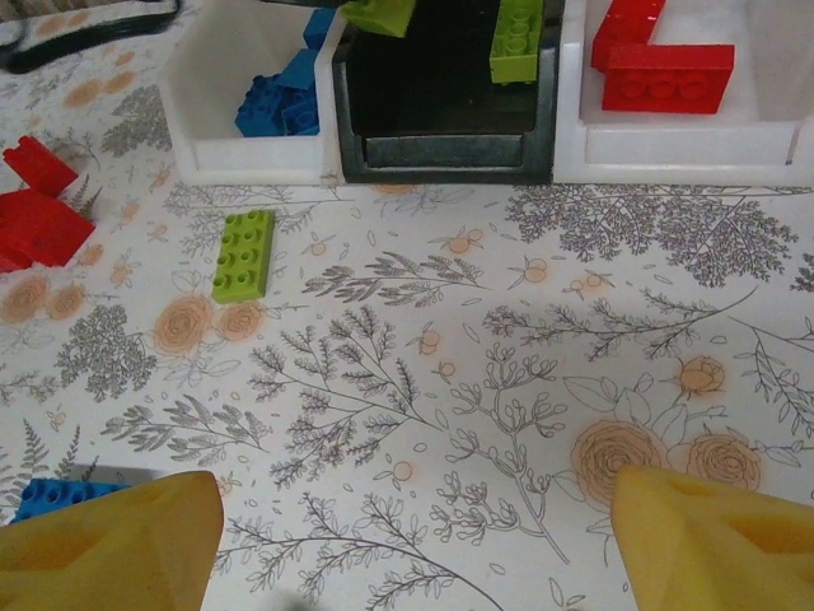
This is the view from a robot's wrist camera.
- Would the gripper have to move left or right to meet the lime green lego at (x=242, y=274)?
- left
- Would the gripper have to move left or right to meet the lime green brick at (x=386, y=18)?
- left
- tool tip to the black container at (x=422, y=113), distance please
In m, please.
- 0.300 m
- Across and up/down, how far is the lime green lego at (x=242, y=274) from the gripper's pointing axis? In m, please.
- left: 0.102 m, then down: 0.039 m
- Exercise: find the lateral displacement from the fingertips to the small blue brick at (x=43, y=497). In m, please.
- left: 0.190 m
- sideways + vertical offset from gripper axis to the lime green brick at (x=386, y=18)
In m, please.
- left: 0.012 m, then up: 0.097 m
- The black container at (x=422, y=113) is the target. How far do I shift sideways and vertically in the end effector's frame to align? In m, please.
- right: 0.009 m, then up: 0.047 m
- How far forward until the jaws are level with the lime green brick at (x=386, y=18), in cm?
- 20.9 cm
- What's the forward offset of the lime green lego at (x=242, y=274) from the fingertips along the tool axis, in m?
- 0.214 m
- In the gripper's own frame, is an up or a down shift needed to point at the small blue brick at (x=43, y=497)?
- down
